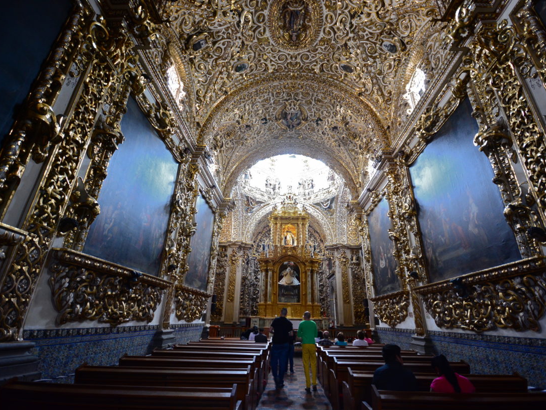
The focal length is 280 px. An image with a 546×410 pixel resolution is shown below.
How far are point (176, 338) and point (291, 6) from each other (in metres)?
9.89

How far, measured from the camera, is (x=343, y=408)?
176 inches

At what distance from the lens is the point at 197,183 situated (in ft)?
29.9

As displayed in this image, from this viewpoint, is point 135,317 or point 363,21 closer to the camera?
point 135,317

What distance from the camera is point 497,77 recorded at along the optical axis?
430 centimetres

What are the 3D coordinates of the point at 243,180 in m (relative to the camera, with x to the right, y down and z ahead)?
(-2.05, -1.73, 19.96)

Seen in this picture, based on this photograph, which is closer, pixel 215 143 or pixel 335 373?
pixel 335 373

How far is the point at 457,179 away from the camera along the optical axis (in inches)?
216

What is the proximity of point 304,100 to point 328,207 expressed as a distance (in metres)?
10.6

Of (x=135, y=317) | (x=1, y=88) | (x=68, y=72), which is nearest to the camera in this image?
(x=1, y=88)

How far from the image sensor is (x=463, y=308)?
4999mm

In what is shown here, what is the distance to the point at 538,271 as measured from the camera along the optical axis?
3.49 metres

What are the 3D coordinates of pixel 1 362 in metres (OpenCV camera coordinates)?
(-2.56, 1.48, 2.74)

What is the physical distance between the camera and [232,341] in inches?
327

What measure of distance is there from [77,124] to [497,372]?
23.1 ft

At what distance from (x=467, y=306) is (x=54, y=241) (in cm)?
650

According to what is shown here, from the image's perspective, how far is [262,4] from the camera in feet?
25.7

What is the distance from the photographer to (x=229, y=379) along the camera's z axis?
10.1 ft

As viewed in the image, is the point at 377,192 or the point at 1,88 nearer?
the point at 1,88

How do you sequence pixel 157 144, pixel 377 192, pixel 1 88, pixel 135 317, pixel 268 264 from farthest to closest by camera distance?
pixel 268 264 > pixel 377 192 > pixel 157 144 > pixel 135 317 > pixel 1 88

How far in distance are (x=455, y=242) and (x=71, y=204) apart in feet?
21.8

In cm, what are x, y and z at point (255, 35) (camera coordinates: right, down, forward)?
(-53, -514, 850)

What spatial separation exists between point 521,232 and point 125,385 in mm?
5285
